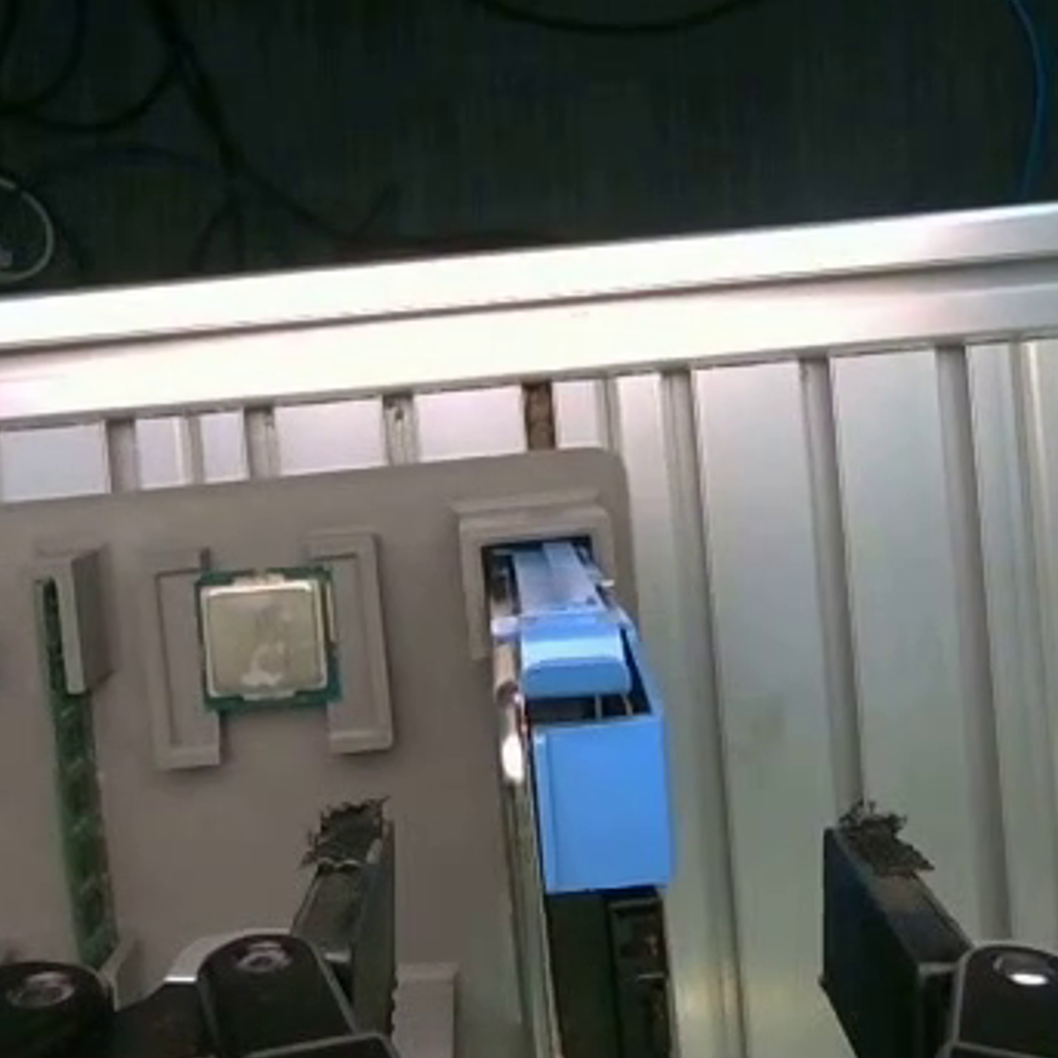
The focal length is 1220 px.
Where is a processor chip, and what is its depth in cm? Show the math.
Location: (266, 618)
Endpoints: (262, 573), (271, 705)
Size in the image = √((271 - 262)² + (705 - 573)²) = 132 px
Actual size ≈ 3.6 cm
Distance = focal length · actual size / size in the image = 1220 · 3.6 / 132 = 33.3 cm
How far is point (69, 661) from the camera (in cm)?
31.6
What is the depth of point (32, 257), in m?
1.145
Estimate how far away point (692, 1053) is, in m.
0.349
